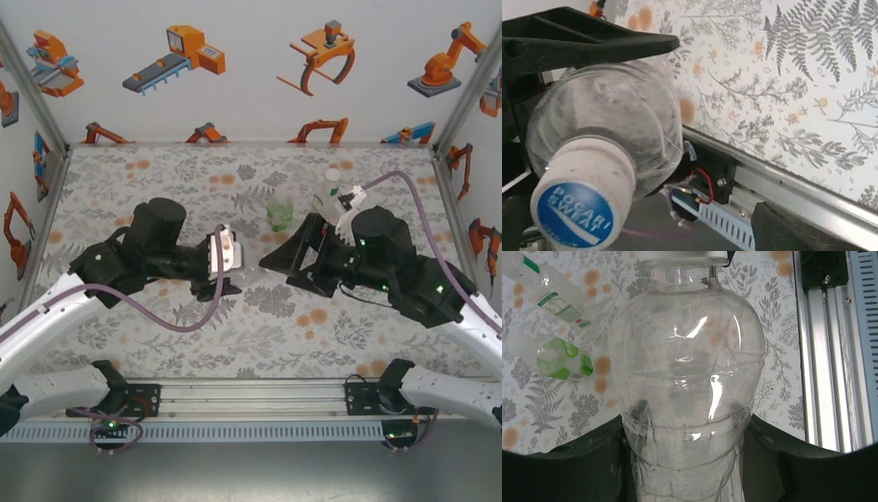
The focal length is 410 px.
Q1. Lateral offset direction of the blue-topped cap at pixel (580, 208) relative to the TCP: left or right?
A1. Left

